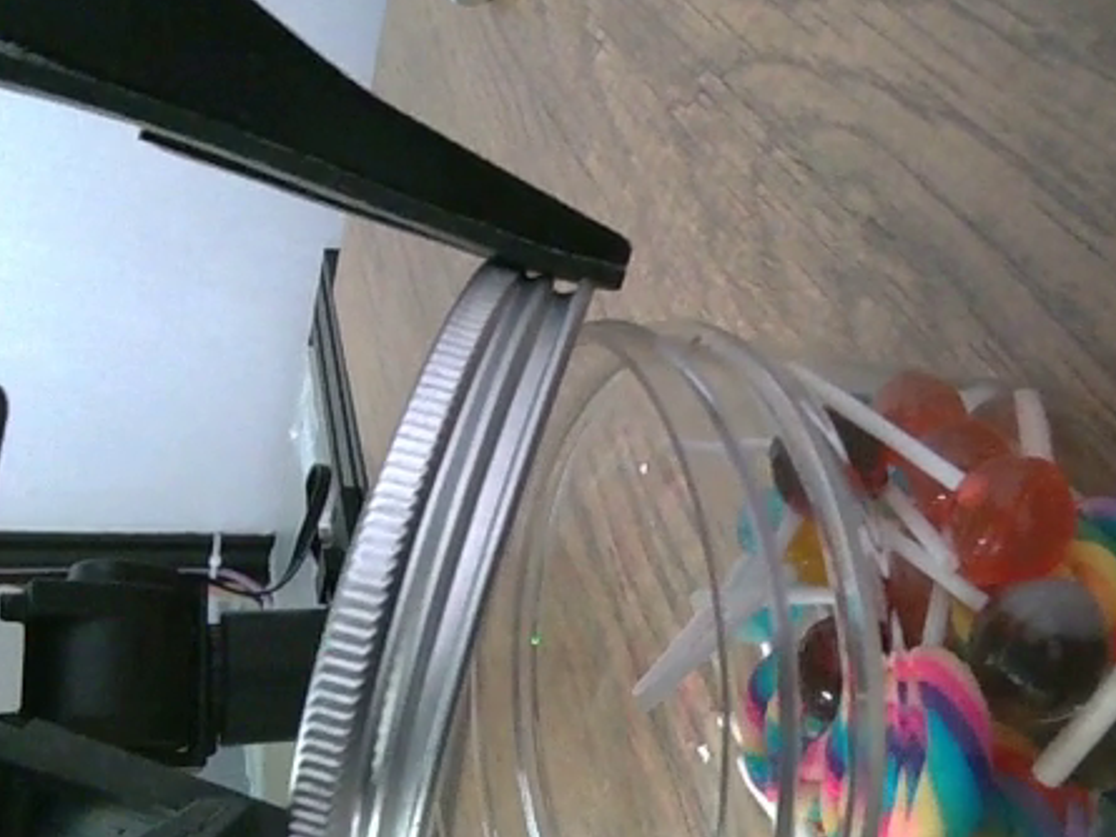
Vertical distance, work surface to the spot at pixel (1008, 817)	2.6 cm
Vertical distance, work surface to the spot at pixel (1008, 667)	2.6 cm
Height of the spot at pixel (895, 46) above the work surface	0.0 cm
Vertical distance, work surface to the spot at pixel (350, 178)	8.7 cm
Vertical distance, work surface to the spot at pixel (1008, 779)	2.6 cm
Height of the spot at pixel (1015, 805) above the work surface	2.6 cm
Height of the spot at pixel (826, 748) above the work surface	4.7 cm
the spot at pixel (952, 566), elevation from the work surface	2.9 cm
